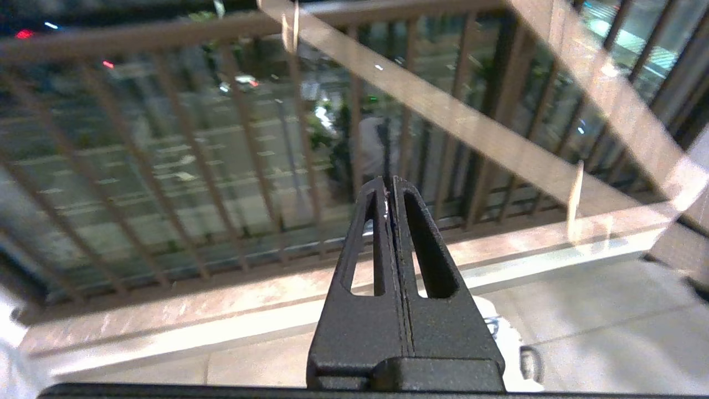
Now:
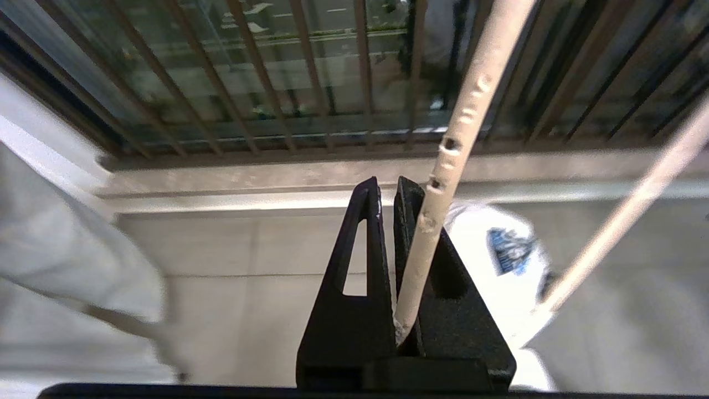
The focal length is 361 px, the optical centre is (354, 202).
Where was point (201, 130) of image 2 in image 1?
[146, 262]
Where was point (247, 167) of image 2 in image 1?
[196, 296]
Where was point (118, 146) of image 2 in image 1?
[40, 297]
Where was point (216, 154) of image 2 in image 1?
[161, 287]
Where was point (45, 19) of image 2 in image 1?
out of view
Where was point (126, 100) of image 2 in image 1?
[61, 241]
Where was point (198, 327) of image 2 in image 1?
out of view
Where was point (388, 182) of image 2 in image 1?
hidden
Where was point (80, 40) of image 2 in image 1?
[19, 183]
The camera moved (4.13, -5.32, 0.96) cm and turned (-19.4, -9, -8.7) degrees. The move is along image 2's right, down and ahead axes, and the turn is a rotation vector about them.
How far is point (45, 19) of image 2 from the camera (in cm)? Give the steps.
Same point in image 1: out of view, so can't triangulate
Estimated depth ≈ 80.6 cm
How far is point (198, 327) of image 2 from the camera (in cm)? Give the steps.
Same point in image 1: out of view, so can't triangulate
Estimated depth ≈ 135.5 cm
